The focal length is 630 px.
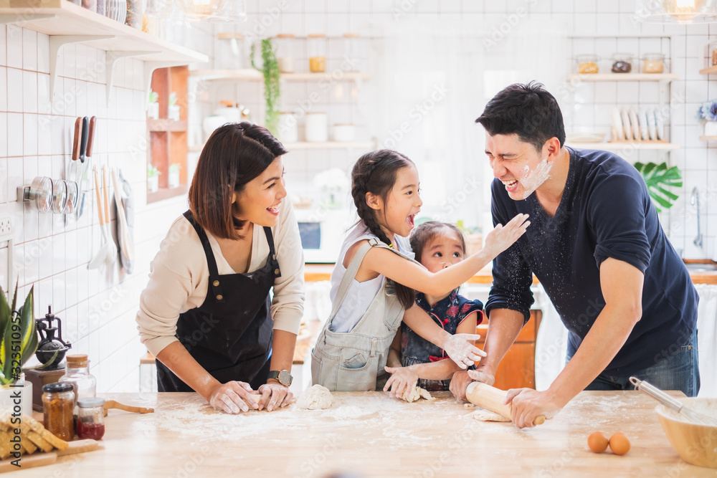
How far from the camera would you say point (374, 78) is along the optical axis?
13.7 ft

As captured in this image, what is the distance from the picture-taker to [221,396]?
1476mm

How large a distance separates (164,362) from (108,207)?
103 centimetres

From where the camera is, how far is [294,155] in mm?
4254

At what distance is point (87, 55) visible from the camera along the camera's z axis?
2.20m

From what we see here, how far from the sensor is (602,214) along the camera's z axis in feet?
4.54

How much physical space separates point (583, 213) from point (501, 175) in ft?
0.69

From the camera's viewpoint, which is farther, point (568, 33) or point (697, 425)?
point (568, 33)

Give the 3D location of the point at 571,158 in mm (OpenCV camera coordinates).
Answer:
(518, -196, 1529)

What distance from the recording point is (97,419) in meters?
1.30

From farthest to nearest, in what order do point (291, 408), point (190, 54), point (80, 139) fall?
point (190, 54) > point (80, 139) > point (291, 408)

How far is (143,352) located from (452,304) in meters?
1.66

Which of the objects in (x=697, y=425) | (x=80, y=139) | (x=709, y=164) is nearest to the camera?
(x=697, y=425)

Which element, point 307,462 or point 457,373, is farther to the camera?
point 457,373

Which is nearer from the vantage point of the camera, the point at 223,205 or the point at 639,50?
the point at 223,205

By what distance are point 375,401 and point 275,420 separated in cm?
25

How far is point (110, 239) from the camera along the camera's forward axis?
235 centimetres

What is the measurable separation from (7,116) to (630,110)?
353 centimetres

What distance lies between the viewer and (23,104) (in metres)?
1.79

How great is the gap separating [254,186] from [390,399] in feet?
2.08

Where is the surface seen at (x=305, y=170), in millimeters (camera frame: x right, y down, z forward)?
(-359, -464, 4277)

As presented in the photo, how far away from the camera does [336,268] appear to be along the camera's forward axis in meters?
1.75

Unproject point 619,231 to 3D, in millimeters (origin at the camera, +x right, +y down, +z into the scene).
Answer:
(557, -17, 1341)
